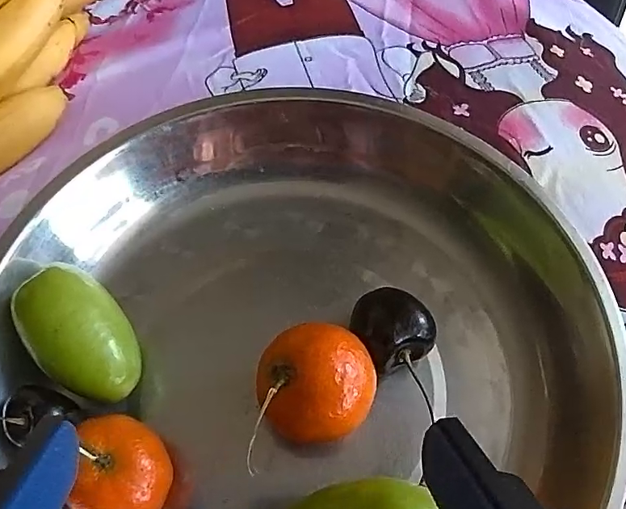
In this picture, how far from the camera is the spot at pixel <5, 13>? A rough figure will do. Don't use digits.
twenty-one centimetres
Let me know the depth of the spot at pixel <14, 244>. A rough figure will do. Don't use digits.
sixteen centimetres
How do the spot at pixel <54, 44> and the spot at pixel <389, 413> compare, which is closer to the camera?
the spot at pixel <389, 413>
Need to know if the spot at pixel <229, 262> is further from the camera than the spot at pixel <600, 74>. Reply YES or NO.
NO
